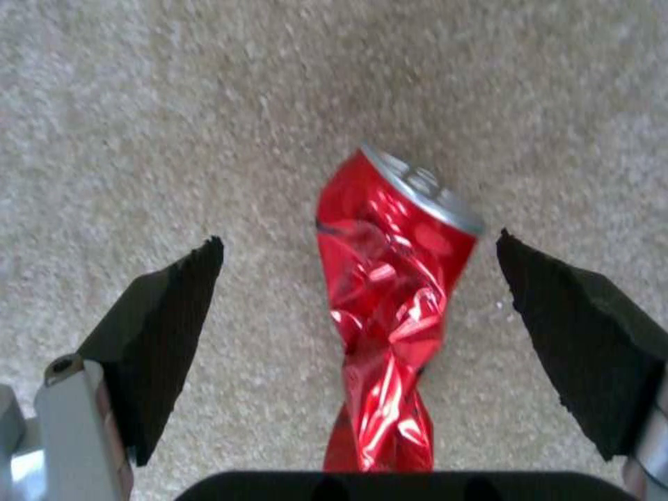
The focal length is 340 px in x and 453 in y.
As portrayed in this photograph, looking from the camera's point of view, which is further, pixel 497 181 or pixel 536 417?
pixel 536 417

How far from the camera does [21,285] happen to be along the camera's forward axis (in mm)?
190

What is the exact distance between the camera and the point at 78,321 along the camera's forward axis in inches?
7.75

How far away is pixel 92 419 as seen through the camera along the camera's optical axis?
64mm

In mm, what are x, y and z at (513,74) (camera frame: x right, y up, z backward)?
(75, 56, -142)

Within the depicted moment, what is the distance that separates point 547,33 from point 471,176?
51 mm

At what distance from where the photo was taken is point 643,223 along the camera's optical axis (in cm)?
16.2

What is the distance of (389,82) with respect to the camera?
0.15 metres

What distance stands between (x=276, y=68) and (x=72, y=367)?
0.369 feet

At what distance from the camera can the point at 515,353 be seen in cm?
19.2

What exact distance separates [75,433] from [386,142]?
0.13 m

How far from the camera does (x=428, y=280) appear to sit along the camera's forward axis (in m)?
0.12

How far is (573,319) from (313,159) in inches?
4.37

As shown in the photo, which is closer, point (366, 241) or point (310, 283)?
point (366, 241)

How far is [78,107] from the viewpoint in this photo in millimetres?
155

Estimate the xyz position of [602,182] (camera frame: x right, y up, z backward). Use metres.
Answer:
(0.124, 0.024, -0.156)

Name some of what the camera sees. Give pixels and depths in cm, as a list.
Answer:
- crushed red can (389,300): 12.5 cm

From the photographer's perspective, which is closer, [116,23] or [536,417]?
[116,23]
